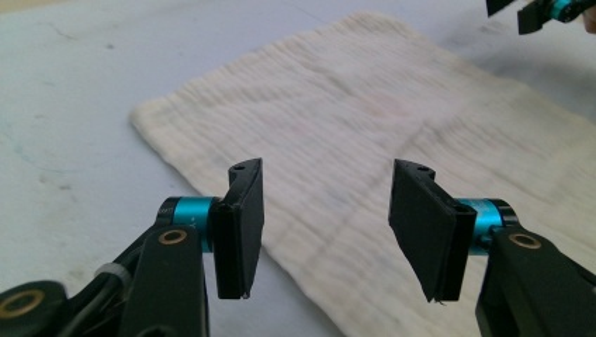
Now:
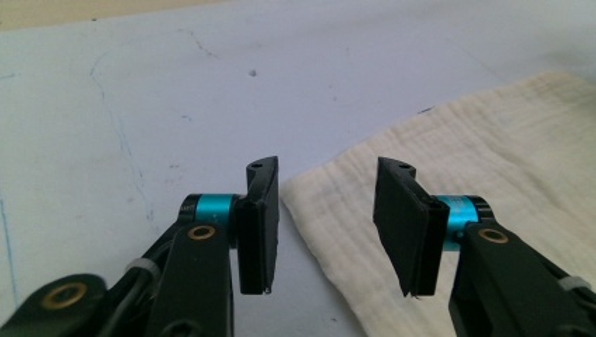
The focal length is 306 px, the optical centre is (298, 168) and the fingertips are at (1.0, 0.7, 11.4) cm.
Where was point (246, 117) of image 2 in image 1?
[106, 78]
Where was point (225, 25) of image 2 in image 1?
[83, 15]
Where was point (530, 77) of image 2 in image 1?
[342, 17]
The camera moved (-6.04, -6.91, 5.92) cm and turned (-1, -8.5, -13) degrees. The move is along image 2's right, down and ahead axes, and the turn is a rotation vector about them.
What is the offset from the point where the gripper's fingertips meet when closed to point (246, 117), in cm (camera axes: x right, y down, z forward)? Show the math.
In image 1: (106, 78)
Lens distortion: small
With the camera's turn undone = (106, 78) rotated by (1, 8.5, 13) degrees = (186, 45)
Parallax in y = 45 - 117 = -72 px
Pixels from centre = 45 - 168 = -123 px
Depth = (focal length · move down - pixels from centre · move ahead) / parallax = (306 · (-6.91) - (-123) · 5.92) / (-72) = (-2114.46 - (-728.16)) / (-72) = -1386.3 / (-72) = 19.3 cm
Right of the camera = (x - centre x) · depth / focal length = (246 - 298) · 19.3 / 306 = -3.3 cm
Down from the camera = (y - centre y) · depth / focal length = (117 - 168) · 19.3 / 306 = -3.2 cm
From the fingertips = (right, down, depth) - fingertips = (-3.3, -3.2, 19.3) - (1.0, 0.7, 11.4) = (-4.3, -3.9, 7.9) cm
Would closing now pinch that exact spot? no
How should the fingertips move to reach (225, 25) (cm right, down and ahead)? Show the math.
In image 1: (83, 15)
Lens distortion: small
With the camera's turn undone = (83, 15) rotated by (1, 8.5, 13) degrees = (179, -16)
Parallax in x = 179 - 225 = -46 px
Pixels from centre = 179 - 298 = -119 px
Depth = (focal length · move right - pixels from centre · move ahead) / parallax = (306 · (-6.04) - (-119) · 5.92) / (-46) = (-1848.24 - (-704.48)) / (-46) = -1143.76 / (-46) = 24.9 cm
Right of the camera = (x - centre x) · depth / focal length = (225 - 298) · 24.9 / 306 = -5.9 cm
Down from the camera = (y - centre y) · depth / focal length = (25 - 168) · 24.9 / 306 = -11.6 cm
From the fingertips = (right, down, depth) - fingertips = (-5.9, -11.6, 24.9) - (1.0, 0.7, 11.4) = (-6.9, -12.3, 13.5) cm
Would closing now pinch that exact spot? no
